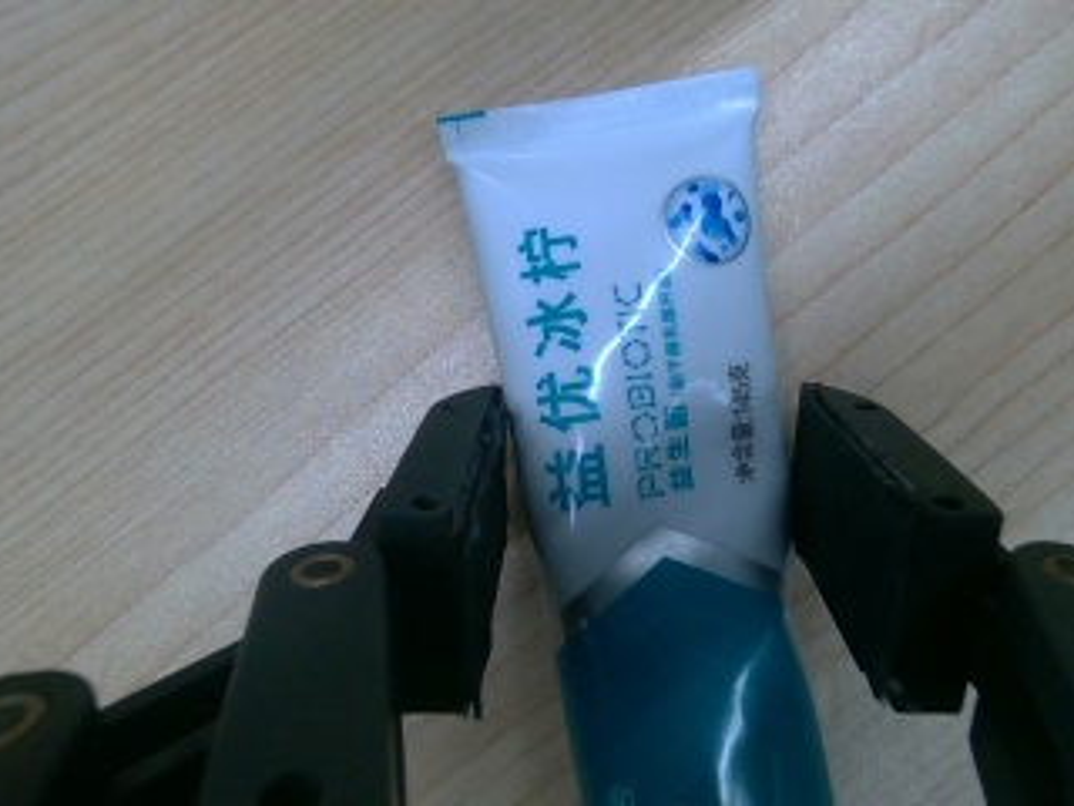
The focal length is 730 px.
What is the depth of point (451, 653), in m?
0.073
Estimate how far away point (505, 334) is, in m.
0.087
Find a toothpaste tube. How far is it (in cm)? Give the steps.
Location: (605, 179)
Edge pixels: (517, 462), (781, 436)
Size in pixels = √((781 - 517)² + (462 - 436)²) = 265 px
Actual size ≈ 3.2 cm
Depth = focal length × actual size / size in pixels = 730 × 3.2 / 265 = 8.8 cm
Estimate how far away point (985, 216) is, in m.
0.111
